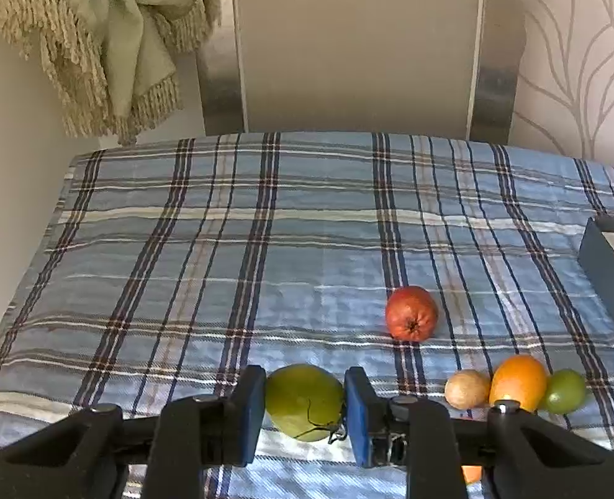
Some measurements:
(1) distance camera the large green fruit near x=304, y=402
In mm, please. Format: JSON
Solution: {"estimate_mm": 134}
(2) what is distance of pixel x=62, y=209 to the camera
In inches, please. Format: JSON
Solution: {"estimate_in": 16.7}
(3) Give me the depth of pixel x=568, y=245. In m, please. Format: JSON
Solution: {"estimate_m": 0.362}
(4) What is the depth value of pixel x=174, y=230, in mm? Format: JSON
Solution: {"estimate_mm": 390}
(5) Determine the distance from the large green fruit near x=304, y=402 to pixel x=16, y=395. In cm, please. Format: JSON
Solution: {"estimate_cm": 22.2}
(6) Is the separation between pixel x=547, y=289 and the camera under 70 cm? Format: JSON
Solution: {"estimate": true}
